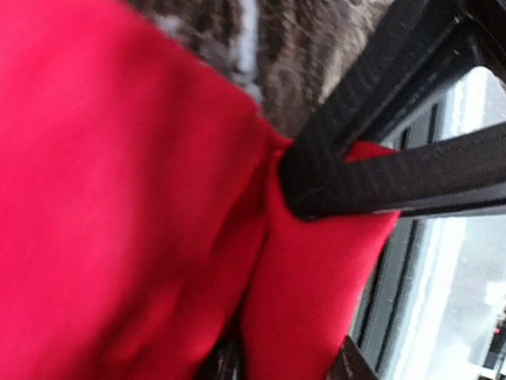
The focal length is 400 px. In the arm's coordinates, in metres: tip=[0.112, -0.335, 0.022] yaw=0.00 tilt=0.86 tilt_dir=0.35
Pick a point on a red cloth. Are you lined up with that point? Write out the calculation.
Red cloth: at (101, 216)
Spot straight below the gripper: (282, 350)
Gap right in the image ≈ -0.036 m
Gap up in the image ≈ 0.043 m
Image right, in the arm's axes = (cos(yaw), sin(yaw)) = (cos(0.00), sin(0.00)) = (1.000, 0.000)
Image up, in the arm's axes = (-sin(yaw), cos(yaw)) = (0.000, 1.000)
Move = gap right · image right + gap up · image up = -0.036 · (1.000, 0.000) + 0.043 · (0.000, 1.000) = (-0.036, 0.043) m
New position = tip + move = (0.112, -0.335) + (-0.036, 0.043) = (0.076, -0.292) m
Distance to move = √((-0.036)² + 0.043²) = 0.056 m
Lined up (within 0.02 m)? 0.056 ≥ 0.02, so no
